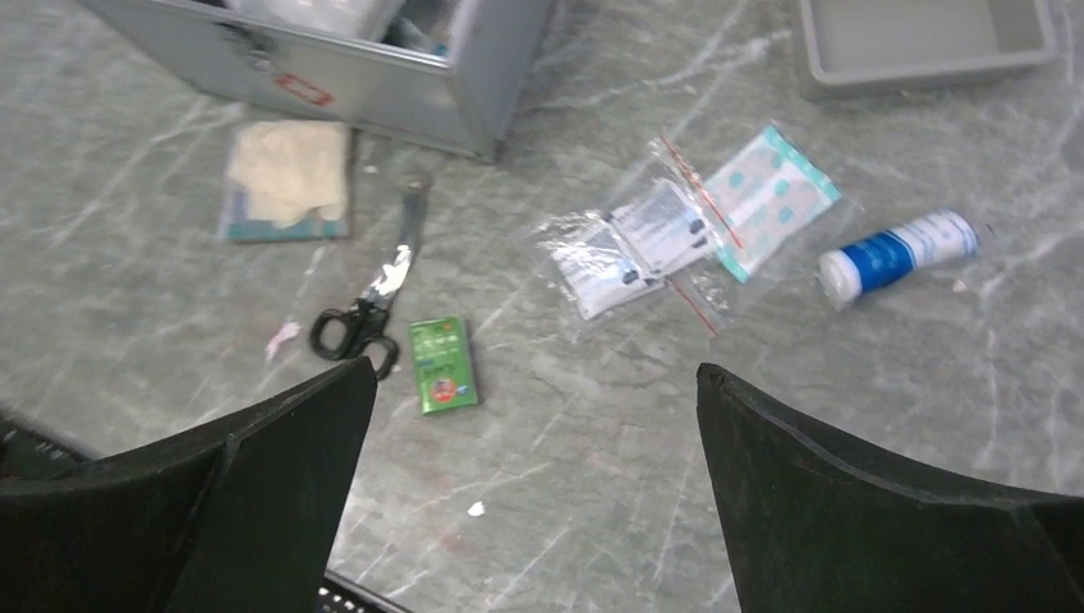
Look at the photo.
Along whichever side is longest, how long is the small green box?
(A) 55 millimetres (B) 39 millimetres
(A) 55 millimetres
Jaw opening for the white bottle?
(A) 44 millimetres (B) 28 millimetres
(B) 28 millimetres
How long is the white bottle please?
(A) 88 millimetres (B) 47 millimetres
(A) 88 millimetres
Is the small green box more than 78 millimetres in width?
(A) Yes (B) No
(B) No
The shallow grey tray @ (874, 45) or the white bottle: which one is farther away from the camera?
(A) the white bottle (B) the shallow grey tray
(B) the shallow grey tray
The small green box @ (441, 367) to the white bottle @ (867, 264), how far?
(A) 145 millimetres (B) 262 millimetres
(B) 262 millimetres
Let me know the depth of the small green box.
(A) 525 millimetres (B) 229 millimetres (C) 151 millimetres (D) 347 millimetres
(D) 347 millimetres
